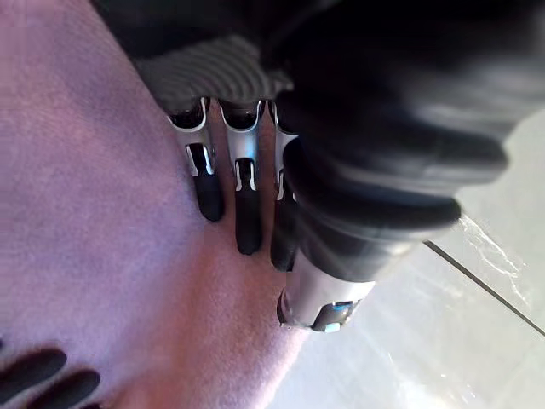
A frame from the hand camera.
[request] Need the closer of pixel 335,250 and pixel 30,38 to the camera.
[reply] Pixel 335,250
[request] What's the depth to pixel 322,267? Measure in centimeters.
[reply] 8.2 centimetres
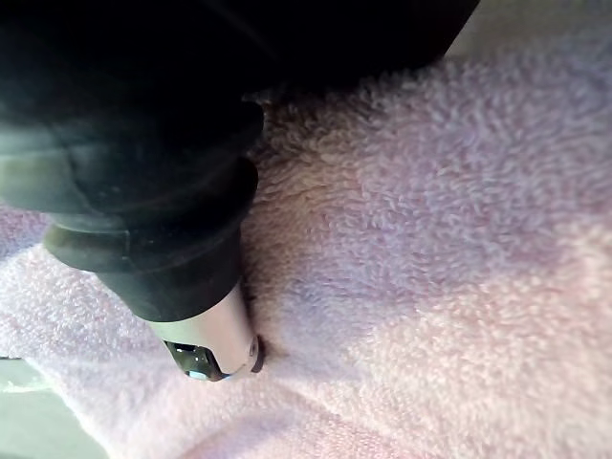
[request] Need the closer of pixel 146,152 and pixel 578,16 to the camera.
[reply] Pixel 146,152
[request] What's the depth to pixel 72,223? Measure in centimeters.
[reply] 6.3 centimetres
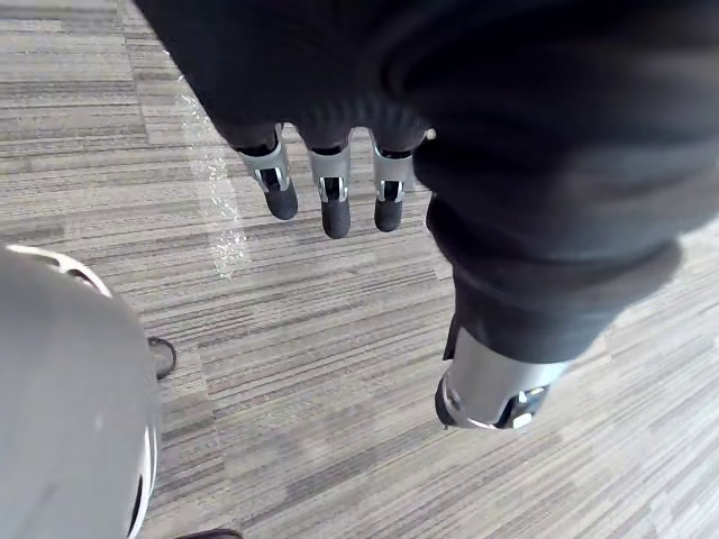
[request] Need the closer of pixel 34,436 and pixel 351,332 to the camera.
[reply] Pixel 34,436
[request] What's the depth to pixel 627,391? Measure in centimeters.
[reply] 81.2 centimetres
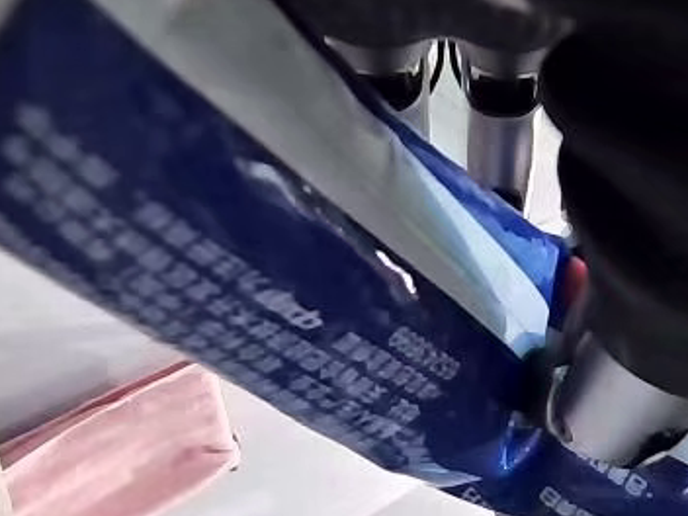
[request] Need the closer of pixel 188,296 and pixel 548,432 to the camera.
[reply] Pixel 188,296
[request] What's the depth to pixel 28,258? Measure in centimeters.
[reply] 7.6 centimetres
